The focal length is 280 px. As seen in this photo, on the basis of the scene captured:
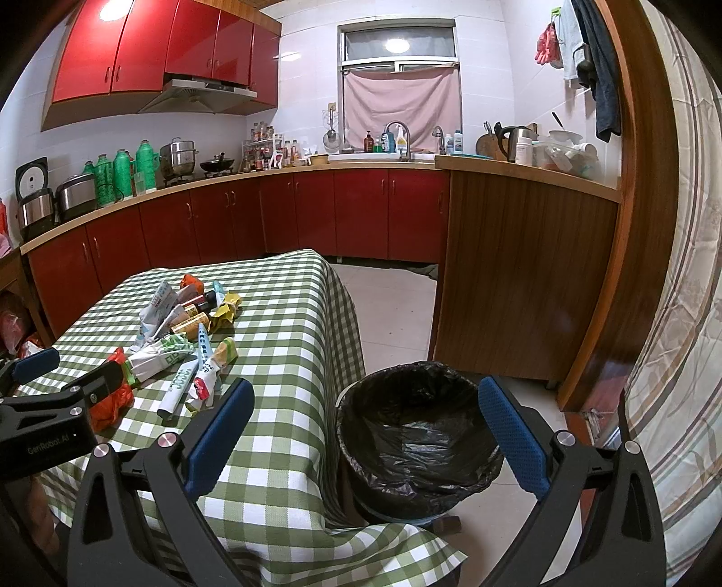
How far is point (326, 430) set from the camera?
0.779 ft

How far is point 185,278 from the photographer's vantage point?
35.2 cm

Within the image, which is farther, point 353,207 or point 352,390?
point 353,207

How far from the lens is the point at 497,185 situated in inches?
24.77

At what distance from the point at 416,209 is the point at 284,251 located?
1112 mm

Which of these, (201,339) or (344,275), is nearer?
(201,339)

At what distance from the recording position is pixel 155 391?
0.669ft

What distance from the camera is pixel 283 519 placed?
0.12 metres

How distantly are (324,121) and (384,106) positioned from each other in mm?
559

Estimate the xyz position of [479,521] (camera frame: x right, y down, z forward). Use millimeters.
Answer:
(295, 565, 508)

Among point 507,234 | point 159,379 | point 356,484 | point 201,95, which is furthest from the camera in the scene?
point 201,95

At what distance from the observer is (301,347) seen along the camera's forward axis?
0.28 meters

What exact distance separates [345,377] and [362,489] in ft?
1.42

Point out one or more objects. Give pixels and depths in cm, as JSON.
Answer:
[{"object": "bin", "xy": [419, 438], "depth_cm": 37.8}]

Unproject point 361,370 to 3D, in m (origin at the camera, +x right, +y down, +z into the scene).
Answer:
(-0.010, 0.179, 0.733)

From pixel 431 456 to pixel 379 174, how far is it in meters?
1.74

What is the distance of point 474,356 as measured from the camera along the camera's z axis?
90.2 centimetres

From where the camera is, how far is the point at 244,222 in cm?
189.7
